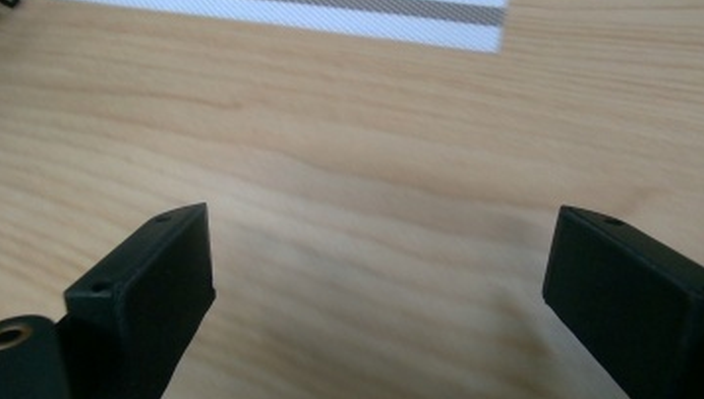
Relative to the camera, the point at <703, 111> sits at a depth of 0.14 m.
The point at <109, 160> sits 0.15 m from the camera.
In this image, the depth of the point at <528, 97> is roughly 0.15 m.
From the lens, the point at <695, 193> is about 0.13 m away.
